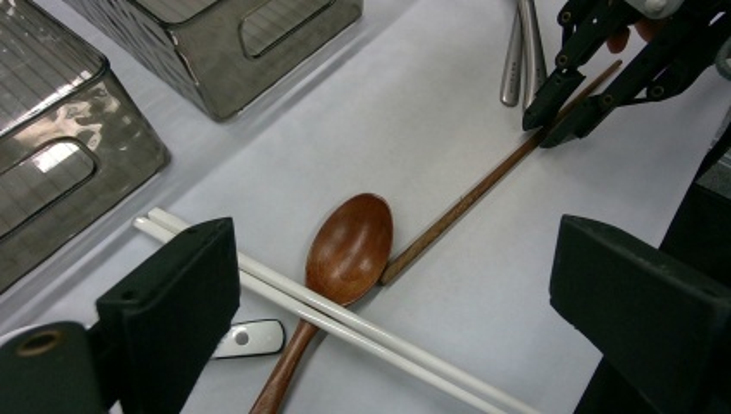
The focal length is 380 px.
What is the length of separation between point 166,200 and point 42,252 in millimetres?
65

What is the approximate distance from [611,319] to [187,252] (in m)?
0.088

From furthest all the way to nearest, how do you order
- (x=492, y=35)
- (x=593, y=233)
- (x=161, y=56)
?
(x=492, y=35) > (x=161, y=56) > (x=593, y=233)

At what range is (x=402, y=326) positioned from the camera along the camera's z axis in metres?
0.196

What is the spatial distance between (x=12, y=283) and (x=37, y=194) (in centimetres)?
5.8

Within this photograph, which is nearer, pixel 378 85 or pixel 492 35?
pixel 378 85

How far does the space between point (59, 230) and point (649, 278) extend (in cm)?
25.0

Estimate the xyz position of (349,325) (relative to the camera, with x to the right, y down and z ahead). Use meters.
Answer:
(-0.008, 0.060, 0.189)

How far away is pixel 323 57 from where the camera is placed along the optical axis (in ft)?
0.909

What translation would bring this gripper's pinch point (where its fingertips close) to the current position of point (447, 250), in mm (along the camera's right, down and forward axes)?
(37, 18, 101)

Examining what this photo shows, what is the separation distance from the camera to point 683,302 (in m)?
0.061

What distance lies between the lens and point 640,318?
70 mm

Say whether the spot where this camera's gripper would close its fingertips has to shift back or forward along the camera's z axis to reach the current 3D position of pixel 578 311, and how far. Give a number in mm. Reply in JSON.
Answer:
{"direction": "back", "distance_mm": 27}

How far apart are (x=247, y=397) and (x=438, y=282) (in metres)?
0.113

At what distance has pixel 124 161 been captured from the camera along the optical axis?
8.03 inches

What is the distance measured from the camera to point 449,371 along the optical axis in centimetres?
18.5

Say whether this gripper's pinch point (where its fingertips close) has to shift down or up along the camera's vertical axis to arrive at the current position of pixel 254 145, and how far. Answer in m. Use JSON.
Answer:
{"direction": "up", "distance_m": 0.047}

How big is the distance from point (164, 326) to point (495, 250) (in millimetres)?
187

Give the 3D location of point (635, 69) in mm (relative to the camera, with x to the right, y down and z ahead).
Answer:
(136, -69, 187)

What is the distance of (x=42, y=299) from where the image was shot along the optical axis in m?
0.195

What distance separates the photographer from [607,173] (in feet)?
0.791

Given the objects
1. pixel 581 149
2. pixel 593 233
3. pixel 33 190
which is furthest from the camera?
pixel 581 149

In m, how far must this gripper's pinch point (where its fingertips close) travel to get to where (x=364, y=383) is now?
0.106

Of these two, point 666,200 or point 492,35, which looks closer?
point 666,200

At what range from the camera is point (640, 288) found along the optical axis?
6.9cm

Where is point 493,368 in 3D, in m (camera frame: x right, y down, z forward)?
(0.065, 0.081, 0.188)

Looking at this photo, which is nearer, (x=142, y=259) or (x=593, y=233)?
(x=593, y=233)
